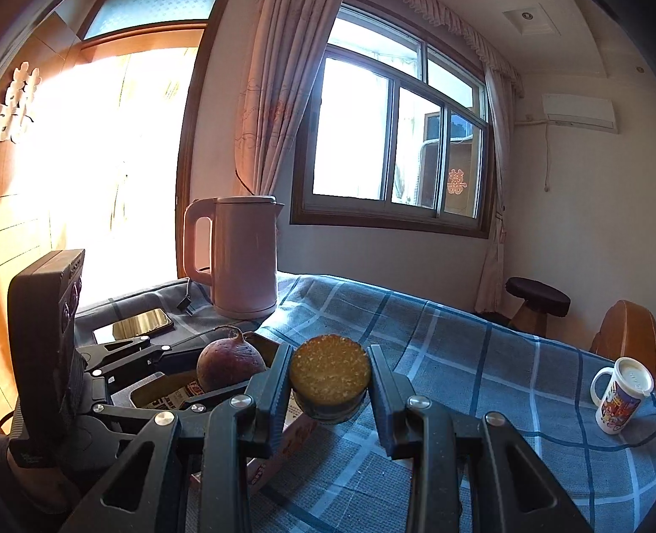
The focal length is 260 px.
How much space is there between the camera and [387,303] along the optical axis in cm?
48.4

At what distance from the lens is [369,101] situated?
53.12 inches

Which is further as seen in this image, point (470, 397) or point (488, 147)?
point (488, 147)

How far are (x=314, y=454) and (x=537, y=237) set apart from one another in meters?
2.59

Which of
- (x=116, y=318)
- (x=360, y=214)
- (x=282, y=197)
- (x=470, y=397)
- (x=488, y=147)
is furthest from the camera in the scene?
(x=488, y=147)

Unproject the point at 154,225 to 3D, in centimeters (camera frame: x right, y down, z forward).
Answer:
(-81.0, -20.8, 101.3)

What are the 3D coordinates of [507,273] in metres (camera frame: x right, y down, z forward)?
(1.773, 0.038, 2.128)

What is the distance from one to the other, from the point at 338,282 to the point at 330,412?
17.99 inches

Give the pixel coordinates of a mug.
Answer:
[621,394]

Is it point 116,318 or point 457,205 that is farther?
point 457,205

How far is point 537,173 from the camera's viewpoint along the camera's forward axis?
1.74m

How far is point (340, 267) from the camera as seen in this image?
4.764ft

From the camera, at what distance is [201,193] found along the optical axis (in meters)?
1.03

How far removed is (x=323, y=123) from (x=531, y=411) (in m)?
1.45

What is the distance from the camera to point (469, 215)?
205.0 centimetres

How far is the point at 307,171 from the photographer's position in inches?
49.12

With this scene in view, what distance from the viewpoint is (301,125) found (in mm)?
1155

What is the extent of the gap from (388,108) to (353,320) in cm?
148.6
